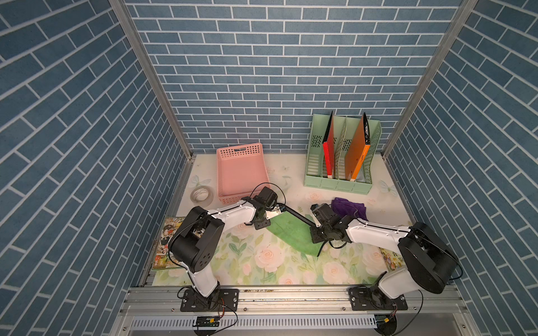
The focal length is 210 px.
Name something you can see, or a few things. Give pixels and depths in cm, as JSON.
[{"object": "aluminium base rail", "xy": [298, 310], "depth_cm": 73.6}, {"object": "red folder", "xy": [329, 138], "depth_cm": 87.4}, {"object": "green plastic file organiser", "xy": [343, 150], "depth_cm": 117.9}, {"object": "orange folder", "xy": [357, 152], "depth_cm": 86.4}]
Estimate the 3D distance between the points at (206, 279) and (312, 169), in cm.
76.6
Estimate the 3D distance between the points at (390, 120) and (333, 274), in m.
0.822
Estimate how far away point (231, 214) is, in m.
0.563
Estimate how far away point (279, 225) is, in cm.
92.8
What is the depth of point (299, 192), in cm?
105.0
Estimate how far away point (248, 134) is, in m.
1.167
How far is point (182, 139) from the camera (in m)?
1.158
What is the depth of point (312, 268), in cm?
82.7
